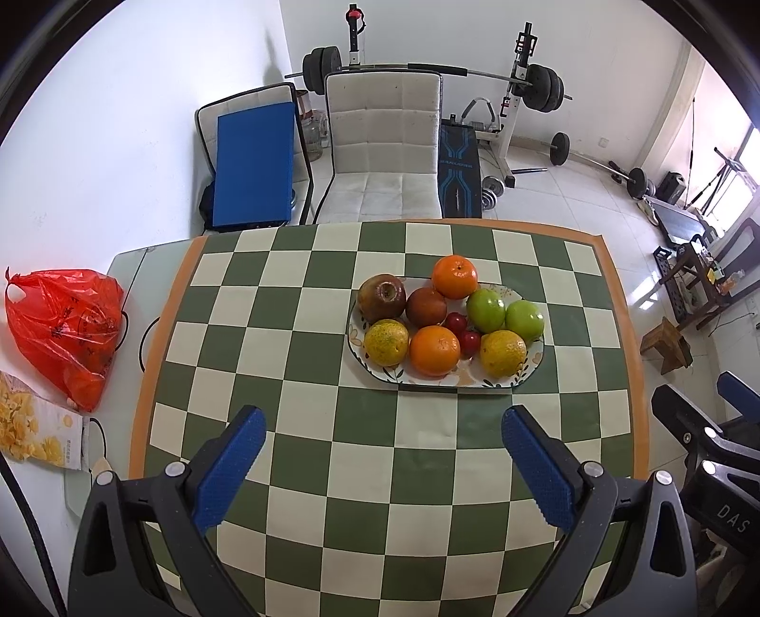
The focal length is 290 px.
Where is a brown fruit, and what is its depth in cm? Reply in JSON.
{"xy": [426, 305], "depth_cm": 37.0}
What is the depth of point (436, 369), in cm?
35.1
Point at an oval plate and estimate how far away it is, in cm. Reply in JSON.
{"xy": [468, 373], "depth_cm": 37.5}
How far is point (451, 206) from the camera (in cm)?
137.1
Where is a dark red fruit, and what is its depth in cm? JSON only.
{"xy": [468, 339], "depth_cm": 37.5}
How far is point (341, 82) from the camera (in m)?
0.723
